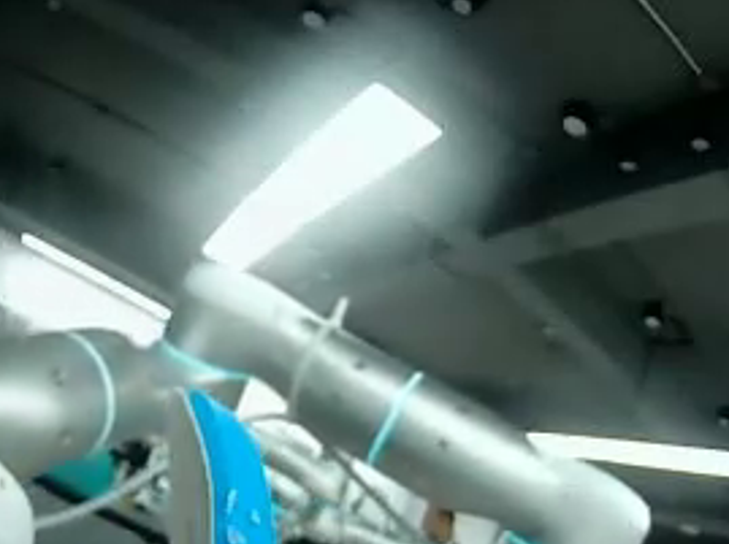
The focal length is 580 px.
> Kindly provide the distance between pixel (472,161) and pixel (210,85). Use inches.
Best guess: 46.7in.
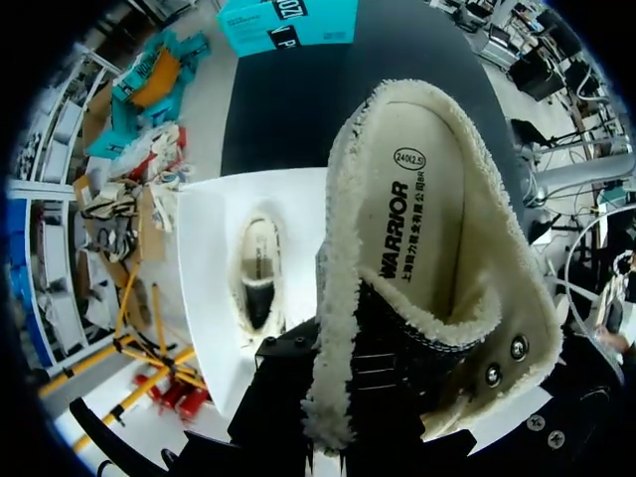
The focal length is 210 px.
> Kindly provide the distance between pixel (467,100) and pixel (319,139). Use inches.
Best guess: 12.8in.
